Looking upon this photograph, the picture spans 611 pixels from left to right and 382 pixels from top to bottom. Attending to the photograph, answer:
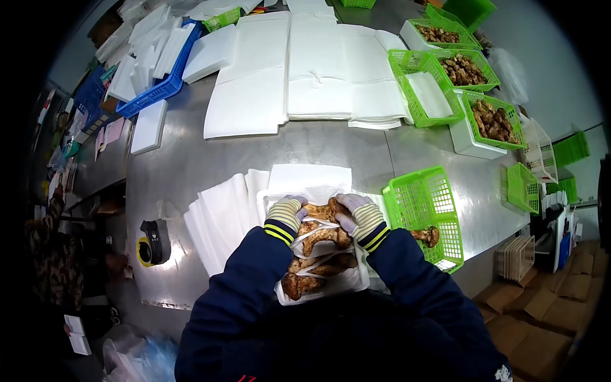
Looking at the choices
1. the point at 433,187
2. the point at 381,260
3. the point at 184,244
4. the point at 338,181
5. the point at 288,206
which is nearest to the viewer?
the point at 381,260

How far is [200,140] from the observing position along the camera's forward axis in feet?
1.860

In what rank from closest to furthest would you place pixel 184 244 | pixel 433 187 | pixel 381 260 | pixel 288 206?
1. pixel 381 260
2. pixel 288 206
3. pixel 184 244
4. pixel 433 187

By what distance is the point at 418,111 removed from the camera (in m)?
0.557

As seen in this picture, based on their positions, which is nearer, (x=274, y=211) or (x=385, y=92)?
(x=274, y=211)

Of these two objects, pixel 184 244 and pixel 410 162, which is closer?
pixel 184 244

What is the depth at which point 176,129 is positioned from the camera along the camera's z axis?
576 mm

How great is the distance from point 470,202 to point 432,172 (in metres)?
0.296

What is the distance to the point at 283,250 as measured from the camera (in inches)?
13.64

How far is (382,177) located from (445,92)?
46.4 cm

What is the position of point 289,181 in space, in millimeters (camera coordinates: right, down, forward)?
(-65, -53, 464)

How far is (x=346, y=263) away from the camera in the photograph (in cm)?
43.5

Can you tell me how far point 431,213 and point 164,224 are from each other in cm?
93.7

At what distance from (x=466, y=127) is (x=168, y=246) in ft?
4.114

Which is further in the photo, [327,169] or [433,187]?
[433,187]

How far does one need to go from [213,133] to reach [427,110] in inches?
31.51

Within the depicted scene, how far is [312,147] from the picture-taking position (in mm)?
594

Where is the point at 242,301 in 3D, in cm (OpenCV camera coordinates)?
(-12.7, 16.7, 28.5)

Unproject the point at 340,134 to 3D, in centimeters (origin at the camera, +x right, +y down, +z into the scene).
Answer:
(7.5, -22.3, 60.3)

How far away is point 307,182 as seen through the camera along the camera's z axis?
0.462 meters

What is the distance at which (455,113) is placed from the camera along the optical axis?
55.1cm

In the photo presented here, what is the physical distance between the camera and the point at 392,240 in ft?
1.196

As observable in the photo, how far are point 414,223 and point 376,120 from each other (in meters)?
0.367
